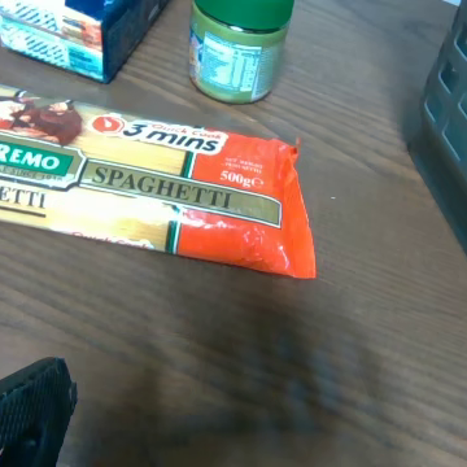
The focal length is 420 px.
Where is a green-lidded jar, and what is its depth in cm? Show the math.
Location: (238, 47)
Edges: (190, 51), (282, 51)
Span in the image = 282 - 190 = 92 px
Real span ≈ 6.4 cm
Distance from the camera = focal length * real span / span in the image = 420 * 6.4 / 92 = 29.2 cm
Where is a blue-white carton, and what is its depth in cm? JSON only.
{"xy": [79, 30], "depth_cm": 26.2}
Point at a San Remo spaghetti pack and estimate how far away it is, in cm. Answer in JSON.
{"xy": [91, 188], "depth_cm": 20.8}
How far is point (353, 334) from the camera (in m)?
0.229
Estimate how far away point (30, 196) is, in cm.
20.3
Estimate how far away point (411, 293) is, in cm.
25.3
